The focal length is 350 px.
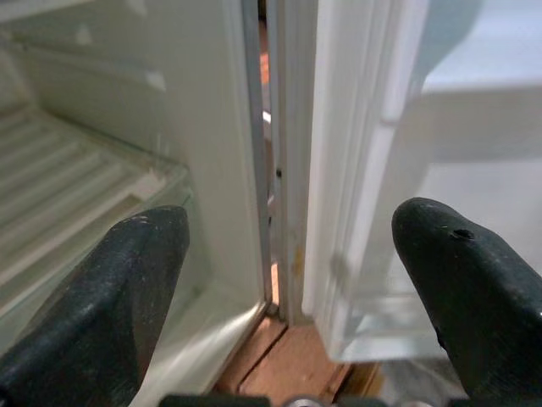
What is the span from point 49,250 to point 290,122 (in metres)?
0.225

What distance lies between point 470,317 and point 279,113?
240mm

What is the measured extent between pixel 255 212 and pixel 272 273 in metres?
0.114

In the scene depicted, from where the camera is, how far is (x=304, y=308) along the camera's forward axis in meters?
0.468

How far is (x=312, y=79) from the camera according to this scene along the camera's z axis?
245 millimetres

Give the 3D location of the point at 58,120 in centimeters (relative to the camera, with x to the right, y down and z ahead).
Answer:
(-26.2, -10.1, 42.2)

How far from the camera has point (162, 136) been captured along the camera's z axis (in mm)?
373

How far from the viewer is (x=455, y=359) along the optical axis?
0.078 meters

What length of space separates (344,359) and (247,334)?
15.3cm

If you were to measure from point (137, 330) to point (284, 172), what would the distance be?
26.7 cm

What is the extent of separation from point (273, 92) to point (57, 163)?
246 millimetres

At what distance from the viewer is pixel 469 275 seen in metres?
0.070

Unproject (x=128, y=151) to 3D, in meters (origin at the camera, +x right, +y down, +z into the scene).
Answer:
(-0.158, -0.057, 0.379)

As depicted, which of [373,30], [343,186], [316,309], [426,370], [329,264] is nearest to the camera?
[373,30]

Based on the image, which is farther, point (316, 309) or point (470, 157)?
point (316, 309)

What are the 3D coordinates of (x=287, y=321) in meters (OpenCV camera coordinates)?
(0.023, 0.185, 0.539)

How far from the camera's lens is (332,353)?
0.406m

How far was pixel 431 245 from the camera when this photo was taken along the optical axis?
84 millimetres

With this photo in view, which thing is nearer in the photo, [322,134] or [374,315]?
[322,134]

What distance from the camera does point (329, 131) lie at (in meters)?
0.248

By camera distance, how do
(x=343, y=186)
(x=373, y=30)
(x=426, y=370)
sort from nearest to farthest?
(x=373, y=30) → (x=343, y=186) → (x=426, y=370)

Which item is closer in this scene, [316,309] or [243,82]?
[243,82]

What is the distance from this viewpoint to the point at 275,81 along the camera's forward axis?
0.268 m
